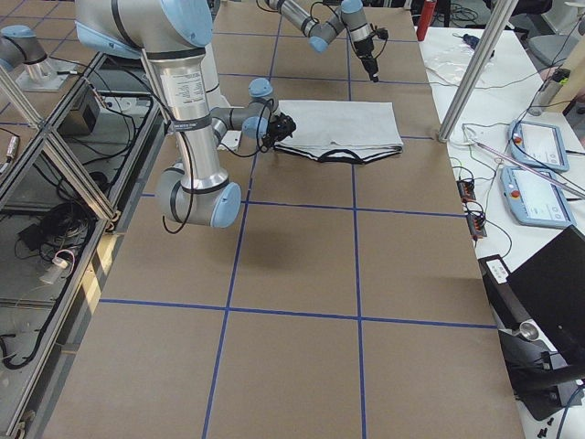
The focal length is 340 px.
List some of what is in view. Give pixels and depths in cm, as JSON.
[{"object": "black laptop", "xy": [538, 309], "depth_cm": 93.7}, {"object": "red cylinder bottle", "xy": [428, 14], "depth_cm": 199.6}, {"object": "aluminium frame post", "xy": [503, 15], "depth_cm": 101.3}]
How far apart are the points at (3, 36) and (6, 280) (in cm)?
124.1
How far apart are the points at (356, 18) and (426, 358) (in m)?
1.219
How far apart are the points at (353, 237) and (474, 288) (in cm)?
40.8
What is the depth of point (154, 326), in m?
0.992
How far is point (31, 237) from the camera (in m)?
1.982
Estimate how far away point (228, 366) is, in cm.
93.1
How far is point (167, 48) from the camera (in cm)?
62.6
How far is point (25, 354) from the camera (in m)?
1.634
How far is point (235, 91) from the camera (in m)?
1.638
